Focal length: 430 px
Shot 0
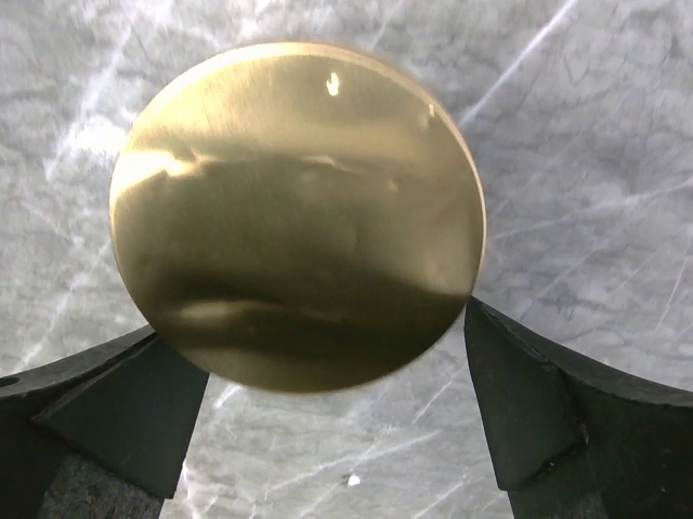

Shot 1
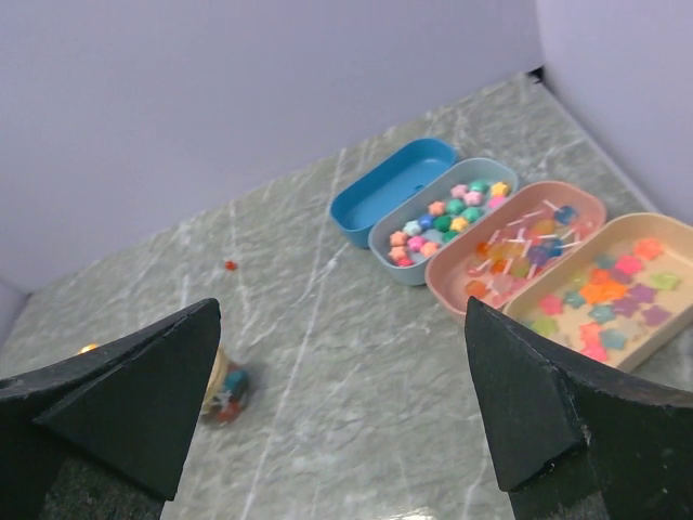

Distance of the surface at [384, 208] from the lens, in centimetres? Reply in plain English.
Measured from the camera, the surface at [384, 208] is 61.2 cm away.
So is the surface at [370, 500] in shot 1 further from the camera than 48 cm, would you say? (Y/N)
N
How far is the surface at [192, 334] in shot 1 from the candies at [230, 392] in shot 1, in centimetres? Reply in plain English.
Taking depth into account, the surface at [192, 334] in shot 1 and the candies at [230, 392] in shot 1 are 39.9 cm apart.
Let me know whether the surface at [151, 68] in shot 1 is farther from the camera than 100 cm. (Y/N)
N
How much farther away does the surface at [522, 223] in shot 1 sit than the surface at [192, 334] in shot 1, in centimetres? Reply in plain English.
Behind the surface at [192, 334] in shot 1, at a greater camera distance, sits the surface at [522, 223] in shot 1, by 35.8 cm.
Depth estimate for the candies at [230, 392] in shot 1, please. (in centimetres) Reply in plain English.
The depth of the candies at [230, 392] in shot 1 is 49.1 cm.
